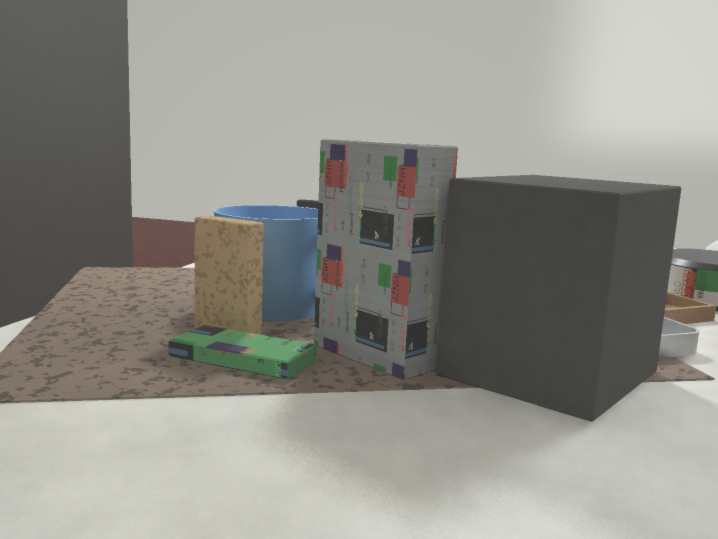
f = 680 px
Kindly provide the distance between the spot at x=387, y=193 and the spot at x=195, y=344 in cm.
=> 12.1
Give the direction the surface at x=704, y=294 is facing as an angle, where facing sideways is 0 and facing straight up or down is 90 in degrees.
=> 0
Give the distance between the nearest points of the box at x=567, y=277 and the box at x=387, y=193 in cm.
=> 0.3
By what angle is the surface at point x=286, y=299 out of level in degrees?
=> 87
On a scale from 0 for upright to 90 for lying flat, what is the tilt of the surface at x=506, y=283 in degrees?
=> 0
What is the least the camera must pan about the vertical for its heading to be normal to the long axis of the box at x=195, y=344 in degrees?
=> 23
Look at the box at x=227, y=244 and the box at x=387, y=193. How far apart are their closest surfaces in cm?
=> 3.0
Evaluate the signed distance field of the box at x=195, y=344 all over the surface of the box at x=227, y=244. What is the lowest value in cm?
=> 0.5
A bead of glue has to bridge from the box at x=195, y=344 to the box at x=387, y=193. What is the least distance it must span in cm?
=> 1.5
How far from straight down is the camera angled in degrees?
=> 79
